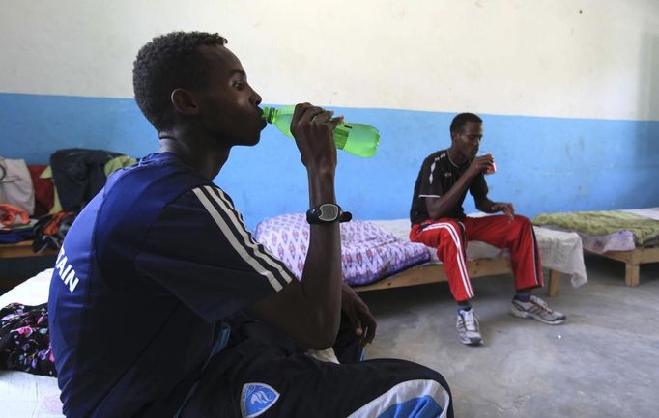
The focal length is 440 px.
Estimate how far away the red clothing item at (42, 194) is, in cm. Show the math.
Edge pixels: (38, 164), (45, 214)
True span ~ 30.5 cm
Span in the image = sqrt((45 - 38)**2 + (214 - 164)**2) = 50 px
Depth = focal length * true span / span in the image = 440 * 30.5 / 50 = 268.4 cm
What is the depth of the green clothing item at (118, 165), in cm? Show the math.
Edge pixels: (104, 173), (136, 158)
True span ~ 20.4 cm
Span in the image = sqrt((136 - 104)**2 + (173 - 158)**2) = 35 px
Depth = focal length * true span / span in the image = 440 * 20.4 / 35 = 256.5 cm
